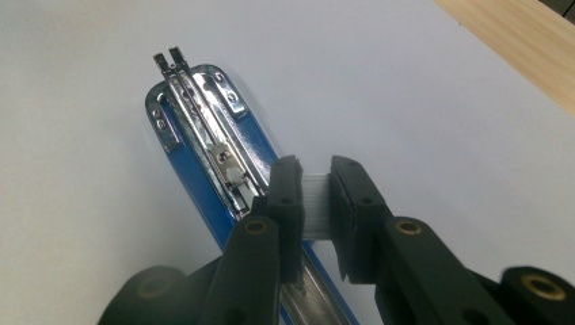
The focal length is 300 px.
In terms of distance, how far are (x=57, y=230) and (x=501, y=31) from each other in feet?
1.150

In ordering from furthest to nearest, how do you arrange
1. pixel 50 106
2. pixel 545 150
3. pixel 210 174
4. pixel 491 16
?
pixel 491 16, pixel 50 106, pixel 545 150, pixel 210 174

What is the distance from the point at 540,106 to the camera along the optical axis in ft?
0.620

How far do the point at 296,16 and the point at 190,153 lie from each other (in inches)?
5.39

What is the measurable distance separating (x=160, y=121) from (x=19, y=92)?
0.119 metres

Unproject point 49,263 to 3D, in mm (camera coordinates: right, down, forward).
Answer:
(-130, 55, 160)

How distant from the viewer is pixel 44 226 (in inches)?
6.59

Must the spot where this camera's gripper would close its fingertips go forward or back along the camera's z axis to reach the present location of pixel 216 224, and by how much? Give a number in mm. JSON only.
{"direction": "forward", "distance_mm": 43}

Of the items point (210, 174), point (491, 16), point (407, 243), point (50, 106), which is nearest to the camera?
point (407, 243)

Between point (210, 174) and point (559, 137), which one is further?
point (559, 137)

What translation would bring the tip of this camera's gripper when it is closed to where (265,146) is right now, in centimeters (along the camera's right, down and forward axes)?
(-2.2, -1.5, 6.0)

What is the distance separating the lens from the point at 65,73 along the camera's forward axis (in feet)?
0.688

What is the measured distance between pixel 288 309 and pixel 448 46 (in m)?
0.204

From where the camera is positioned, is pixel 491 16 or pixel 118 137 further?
pixel 491 16

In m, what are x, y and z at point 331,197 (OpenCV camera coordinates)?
(0.014, 0.011, 0.093)

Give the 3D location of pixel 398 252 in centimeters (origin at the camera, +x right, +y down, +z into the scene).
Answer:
(2.3, 1.9, 6.1)

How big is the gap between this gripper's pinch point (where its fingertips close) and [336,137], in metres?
0.079

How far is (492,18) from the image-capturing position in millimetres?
249

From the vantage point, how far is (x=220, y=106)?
0.570 feet

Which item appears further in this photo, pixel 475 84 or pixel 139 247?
pixel 475 84

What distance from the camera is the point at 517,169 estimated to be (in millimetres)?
173

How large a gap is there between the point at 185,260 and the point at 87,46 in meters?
0.179

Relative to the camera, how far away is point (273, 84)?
0.202 meters

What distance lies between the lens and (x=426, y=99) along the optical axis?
7.62 inches

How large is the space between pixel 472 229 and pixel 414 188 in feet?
0.120

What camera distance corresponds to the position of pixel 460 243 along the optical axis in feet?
0.519

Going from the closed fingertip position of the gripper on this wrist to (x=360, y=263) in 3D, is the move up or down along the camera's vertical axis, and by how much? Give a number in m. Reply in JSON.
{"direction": "down", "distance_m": 0.020}
